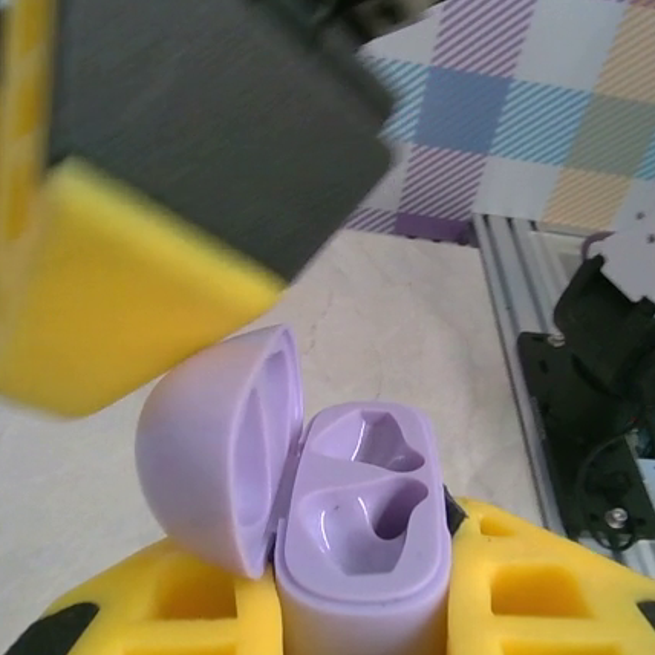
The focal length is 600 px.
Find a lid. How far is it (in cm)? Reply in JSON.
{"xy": [219, 432], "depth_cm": 6.4}
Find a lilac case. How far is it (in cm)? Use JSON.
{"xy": [345, 496], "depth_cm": 7.5}
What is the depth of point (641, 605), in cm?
6.2
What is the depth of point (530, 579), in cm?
7.1
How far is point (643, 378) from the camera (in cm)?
38.0
